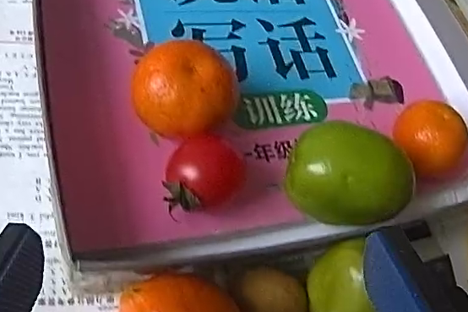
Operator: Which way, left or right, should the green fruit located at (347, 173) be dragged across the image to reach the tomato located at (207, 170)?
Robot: left
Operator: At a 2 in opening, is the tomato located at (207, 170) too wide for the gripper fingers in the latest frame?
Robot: no
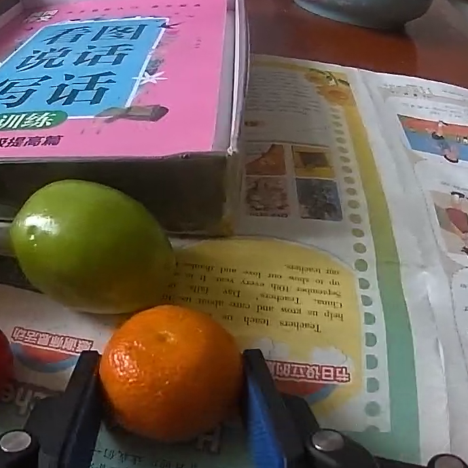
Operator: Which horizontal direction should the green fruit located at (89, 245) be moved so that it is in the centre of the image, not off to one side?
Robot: right
